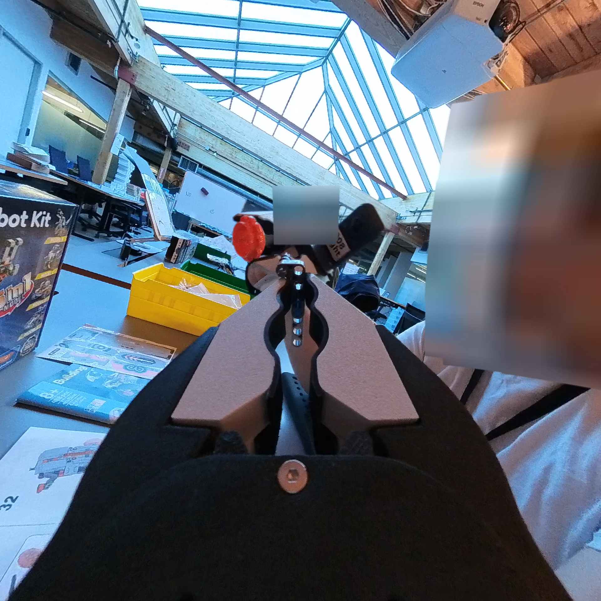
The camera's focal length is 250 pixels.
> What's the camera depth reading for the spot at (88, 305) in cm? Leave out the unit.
55.1
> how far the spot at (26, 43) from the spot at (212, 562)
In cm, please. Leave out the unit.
763.9
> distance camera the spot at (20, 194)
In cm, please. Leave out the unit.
25.5
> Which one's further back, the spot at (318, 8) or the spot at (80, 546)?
spot at (318, 8)
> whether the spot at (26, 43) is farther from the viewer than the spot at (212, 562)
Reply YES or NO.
YES
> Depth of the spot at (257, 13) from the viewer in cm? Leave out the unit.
487.4
